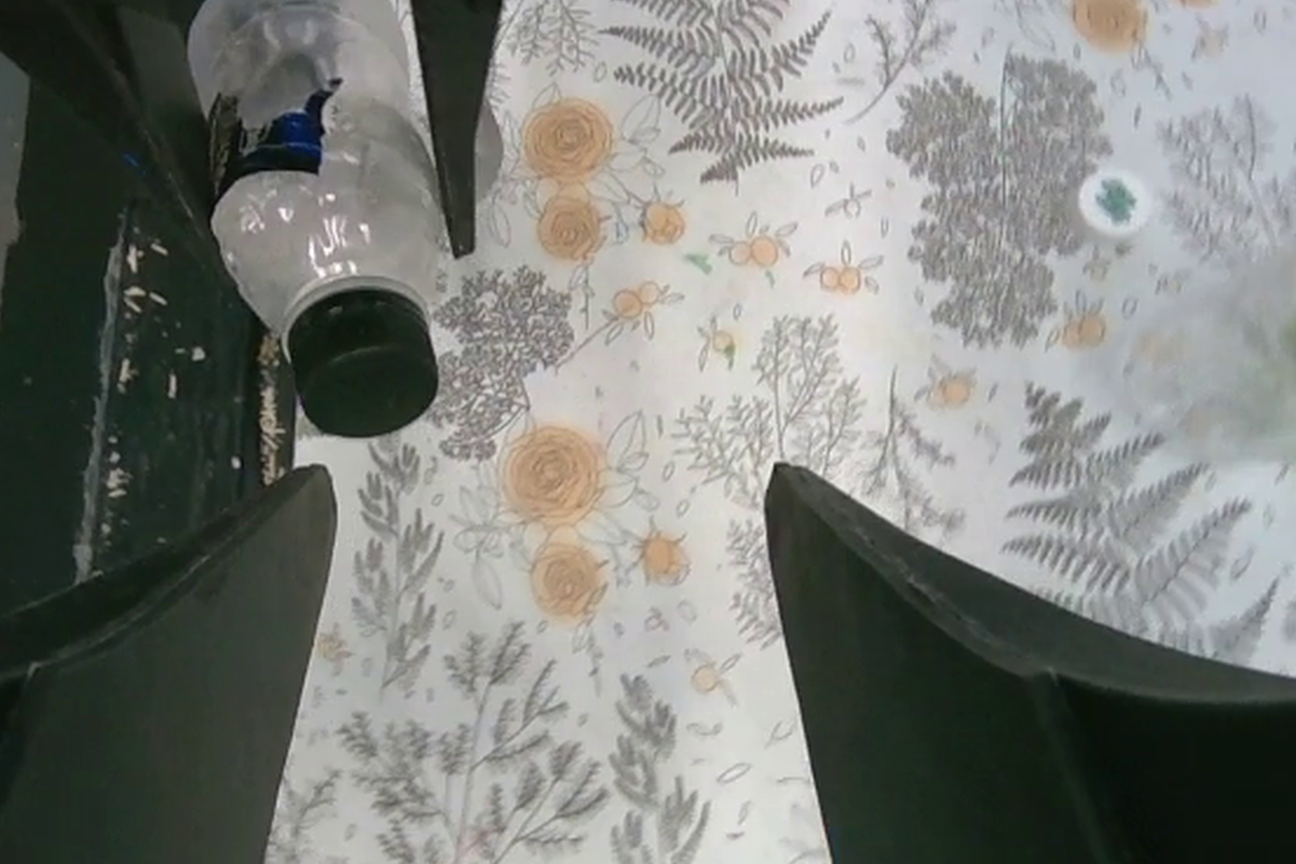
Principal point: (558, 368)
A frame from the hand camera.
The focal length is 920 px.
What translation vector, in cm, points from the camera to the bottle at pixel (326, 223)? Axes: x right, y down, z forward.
(-5.0, -3.1, 19.9)
